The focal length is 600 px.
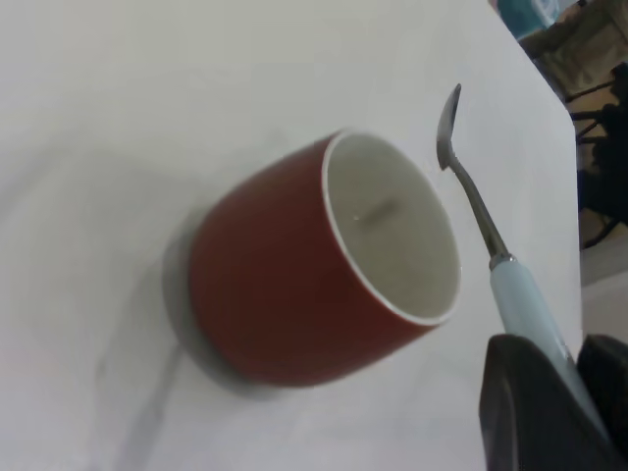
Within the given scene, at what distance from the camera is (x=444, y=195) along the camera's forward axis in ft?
1.481

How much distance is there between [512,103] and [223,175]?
0.432m

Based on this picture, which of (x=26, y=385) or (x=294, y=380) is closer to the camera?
(x=26, y=385)

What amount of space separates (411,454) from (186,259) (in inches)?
6.20

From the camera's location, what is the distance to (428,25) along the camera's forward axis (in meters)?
0.553

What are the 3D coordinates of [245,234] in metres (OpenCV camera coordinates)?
(-0.028, -0.003, 0.222)

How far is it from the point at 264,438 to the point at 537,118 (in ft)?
1.764

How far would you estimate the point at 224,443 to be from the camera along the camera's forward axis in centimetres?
24.1

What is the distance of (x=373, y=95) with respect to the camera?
0.433 metres

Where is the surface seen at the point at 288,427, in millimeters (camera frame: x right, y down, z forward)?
(-14, 82, 267)

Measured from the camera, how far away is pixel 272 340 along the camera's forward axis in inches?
8.80

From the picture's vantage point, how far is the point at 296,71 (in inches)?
14.82

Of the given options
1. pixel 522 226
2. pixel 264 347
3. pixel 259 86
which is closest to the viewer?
pixel 264 347

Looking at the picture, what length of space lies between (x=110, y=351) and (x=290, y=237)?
3.19 inches

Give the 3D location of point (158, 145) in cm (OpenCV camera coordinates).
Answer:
(-7.4, -4.4, 27.7)

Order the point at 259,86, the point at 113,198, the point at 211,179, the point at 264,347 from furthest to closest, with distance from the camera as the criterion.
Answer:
the point at 259,86, the point at 211,179, the point at 113,198, the point at 264,347

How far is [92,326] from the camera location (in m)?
0.223

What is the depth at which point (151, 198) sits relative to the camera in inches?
10.34

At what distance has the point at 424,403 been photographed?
0.339 metres

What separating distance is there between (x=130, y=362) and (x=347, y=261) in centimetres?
9.4

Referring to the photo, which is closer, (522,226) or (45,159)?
(45,159)

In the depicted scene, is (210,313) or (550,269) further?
(550,269)

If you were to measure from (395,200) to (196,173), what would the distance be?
97 millimetres
